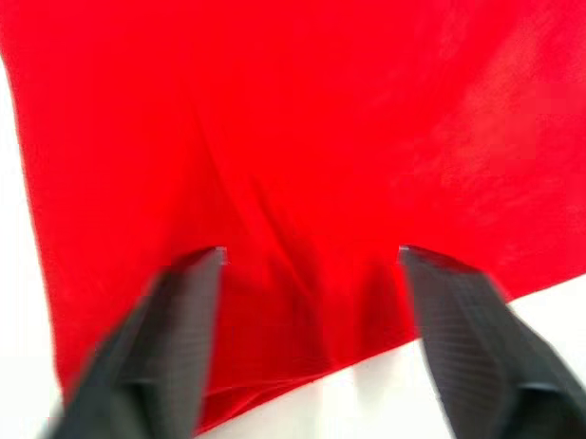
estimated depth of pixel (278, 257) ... 0.111 m
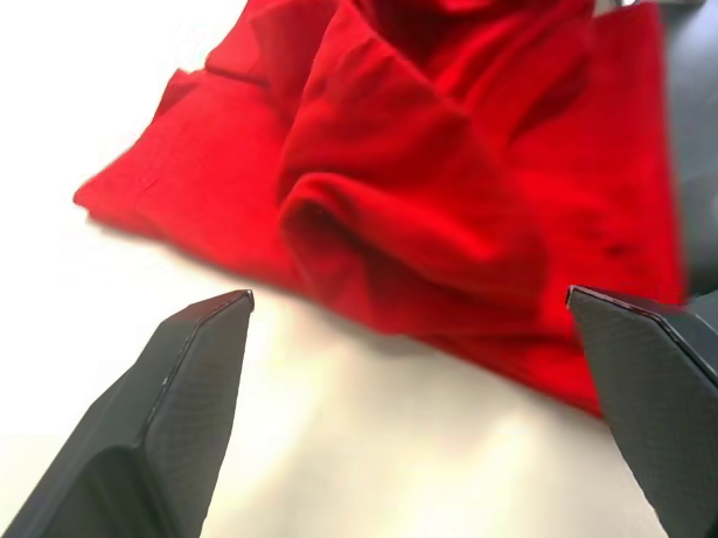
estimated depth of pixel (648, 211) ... 0.145 m
